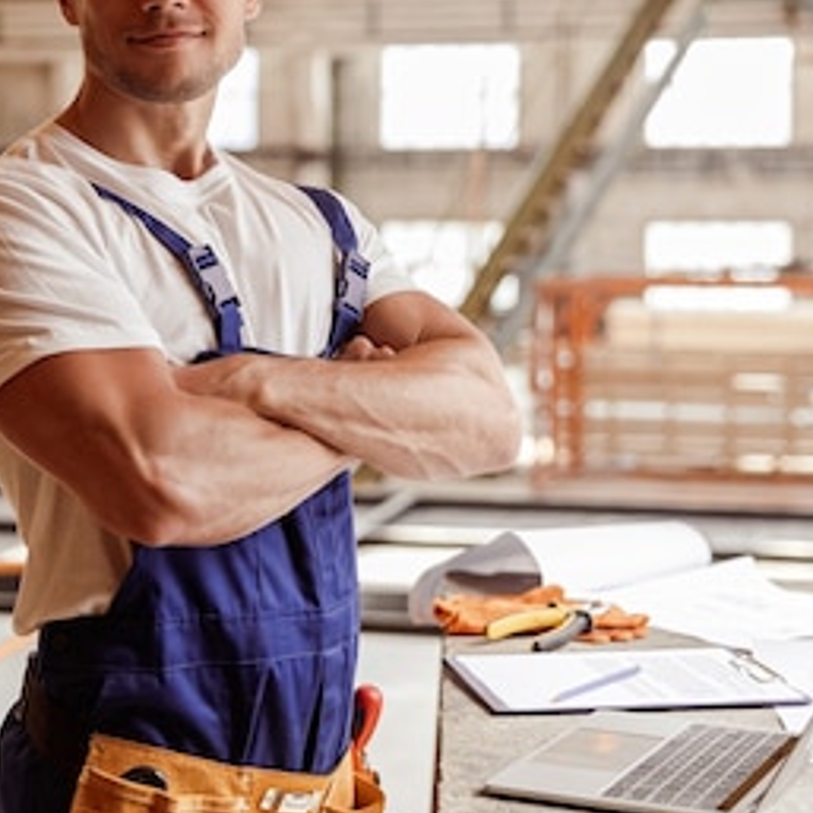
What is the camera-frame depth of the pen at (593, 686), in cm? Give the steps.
Opposite edges: (555, 700), (640, 666)
Real span across the line of sight ≈ 12.3 cm
Span in pixels = √((640 − 555)² + (700 − 666)²) = 92 px
Focal length ≈ 1780 px
Depth = focal length × real span ÷ span in pixels = 1780 × 12.3 ÷ 92 = 238.0 cm
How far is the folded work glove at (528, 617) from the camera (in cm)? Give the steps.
Opposite edges: (432, 614), (648, 617)
Real span across the line of sight ≈ 32.8 cm
Span in pixels = √((648 − 432)² + (617 − 614)²) = 216 px
Depth = focal length × real span ÷ span in pixels = 1780 × 32.8 ÷ 216 = 270.3 cm
